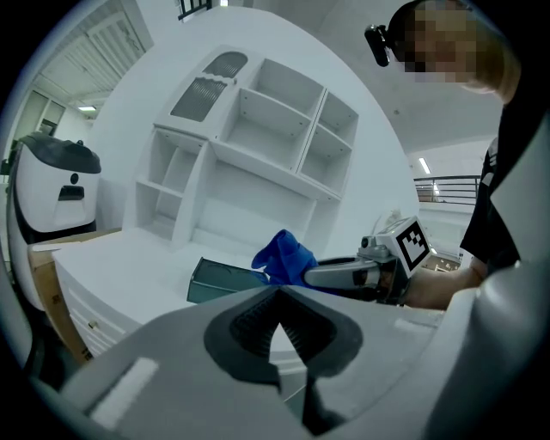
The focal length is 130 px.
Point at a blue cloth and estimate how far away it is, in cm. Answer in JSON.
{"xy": [285, 259], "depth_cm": 16.5}
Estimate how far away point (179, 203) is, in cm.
65.2
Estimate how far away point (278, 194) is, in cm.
82.1
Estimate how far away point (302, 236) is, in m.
0.891
